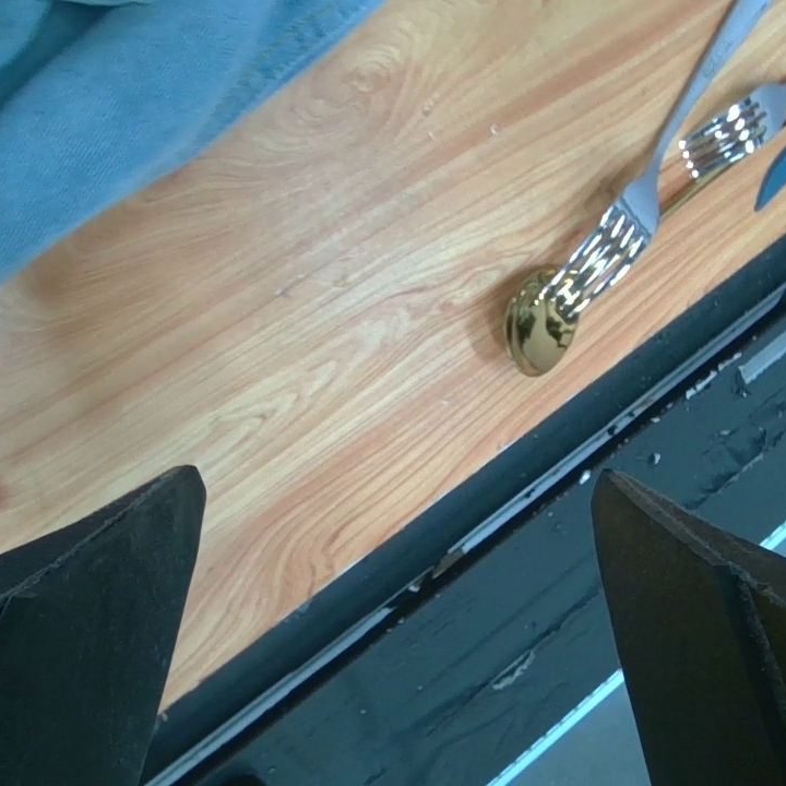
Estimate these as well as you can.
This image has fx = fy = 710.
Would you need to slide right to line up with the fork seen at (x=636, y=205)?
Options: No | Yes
Yes

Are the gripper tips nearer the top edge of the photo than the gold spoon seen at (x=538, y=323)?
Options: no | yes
no

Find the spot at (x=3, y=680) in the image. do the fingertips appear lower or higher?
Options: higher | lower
higher

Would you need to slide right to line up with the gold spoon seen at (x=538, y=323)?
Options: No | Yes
Yes

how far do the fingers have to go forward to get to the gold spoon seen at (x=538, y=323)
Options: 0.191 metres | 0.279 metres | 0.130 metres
0.130 metres

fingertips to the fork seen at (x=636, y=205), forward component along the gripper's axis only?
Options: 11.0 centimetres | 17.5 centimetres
17.5 centimetres

